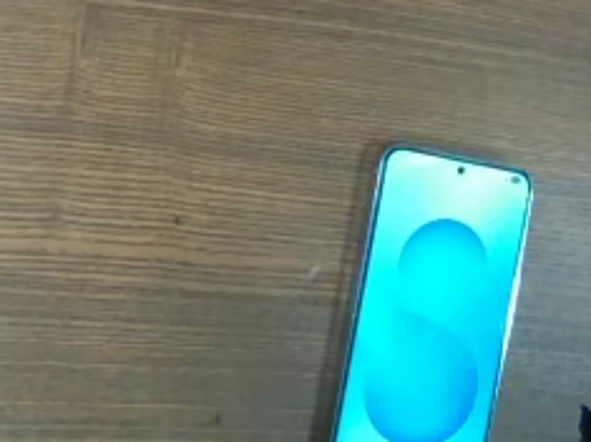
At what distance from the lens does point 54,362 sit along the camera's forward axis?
300mm

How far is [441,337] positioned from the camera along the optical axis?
0.35m

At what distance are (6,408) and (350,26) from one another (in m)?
0.20

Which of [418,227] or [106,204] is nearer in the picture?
[106,204]

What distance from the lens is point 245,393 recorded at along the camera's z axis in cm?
32.7

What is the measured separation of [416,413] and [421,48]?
0.15 m

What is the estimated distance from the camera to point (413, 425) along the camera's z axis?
1.130 feet

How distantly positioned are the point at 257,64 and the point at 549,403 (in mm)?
198

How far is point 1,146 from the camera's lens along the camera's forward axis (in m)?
0.29

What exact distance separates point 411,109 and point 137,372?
0.15 metres

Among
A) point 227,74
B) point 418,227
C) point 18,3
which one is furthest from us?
point 418,227

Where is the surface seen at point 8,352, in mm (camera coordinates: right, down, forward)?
(-105, 48, 294)

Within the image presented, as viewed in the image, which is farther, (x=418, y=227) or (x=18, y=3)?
(x=418, y=227)

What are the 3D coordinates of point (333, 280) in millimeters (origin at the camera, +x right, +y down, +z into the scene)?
(14, 23, 336)

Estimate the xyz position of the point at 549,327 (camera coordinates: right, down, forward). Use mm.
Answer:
(110, 46, 374)

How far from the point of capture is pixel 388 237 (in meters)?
0.34

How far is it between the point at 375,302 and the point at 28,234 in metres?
0.14

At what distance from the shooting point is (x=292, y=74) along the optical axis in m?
0.32

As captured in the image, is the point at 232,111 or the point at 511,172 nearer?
the point at 232,111

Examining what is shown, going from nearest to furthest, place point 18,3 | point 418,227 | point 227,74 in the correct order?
point 18,3
point 227,74
point 418,227

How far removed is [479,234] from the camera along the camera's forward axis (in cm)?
34.7

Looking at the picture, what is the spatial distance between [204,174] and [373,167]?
7.1 cm

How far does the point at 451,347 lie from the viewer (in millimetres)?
348
